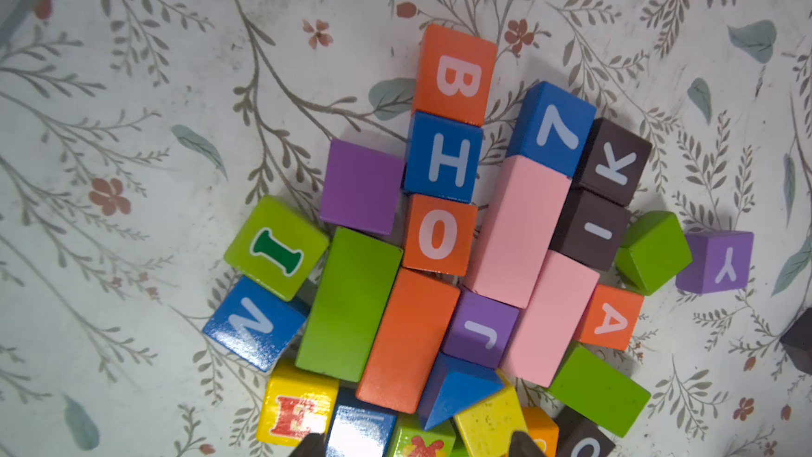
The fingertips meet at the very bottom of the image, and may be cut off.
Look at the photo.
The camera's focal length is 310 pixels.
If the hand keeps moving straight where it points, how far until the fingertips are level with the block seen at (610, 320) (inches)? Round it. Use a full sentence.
Counting only the direction the gripper points, the block seen at (610, 320) is ahead of the jaw tips by 3in.
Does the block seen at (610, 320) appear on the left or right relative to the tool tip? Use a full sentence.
Horizontally, the block seen at (610, 320) is offset from the gripper to the right.
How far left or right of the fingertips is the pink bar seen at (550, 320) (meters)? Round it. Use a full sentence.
The left/right gap between the gripper fingers and the pink bar seen at (550, 320) measures 0.06m right.
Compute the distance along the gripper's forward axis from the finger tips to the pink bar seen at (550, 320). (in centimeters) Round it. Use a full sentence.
Moving straight along its axis, the tool tip reaches the level of the pink bar seen at (550, 320) after 6cm.
